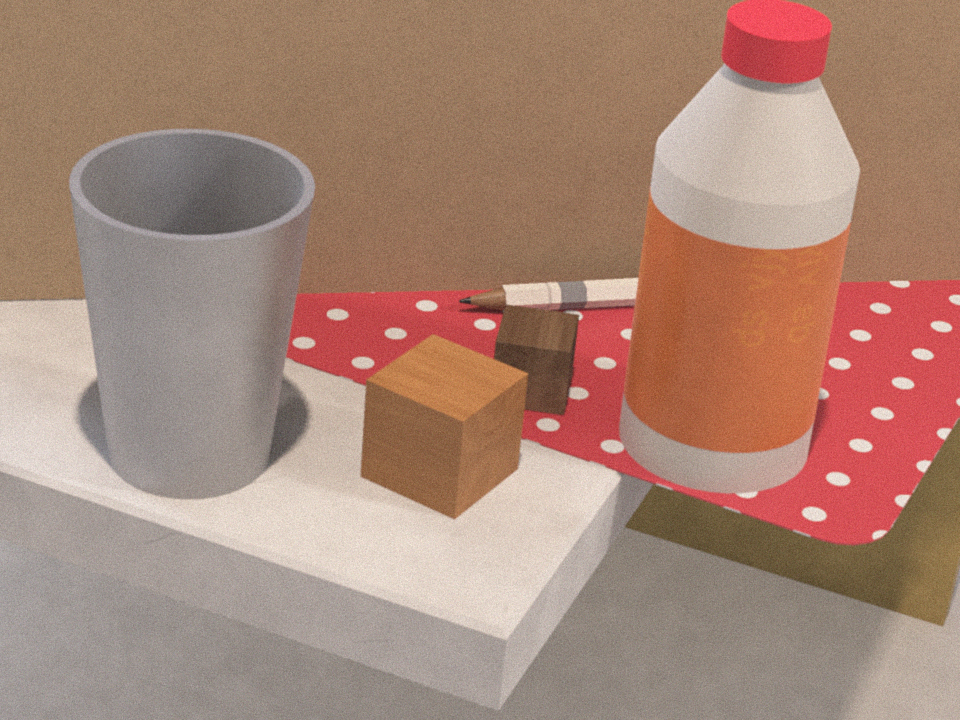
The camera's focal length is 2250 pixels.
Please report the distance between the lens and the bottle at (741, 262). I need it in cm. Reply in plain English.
As far as I can tell, the bottle at (741, 262) is 65.2 centimetres from the camera.
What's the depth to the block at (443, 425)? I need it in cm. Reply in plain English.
Measured from the camera, the block at (443, 425) is 65.8 centimetres away.
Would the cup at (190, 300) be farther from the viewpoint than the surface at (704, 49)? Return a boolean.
False
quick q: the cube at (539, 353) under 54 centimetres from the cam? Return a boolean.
False
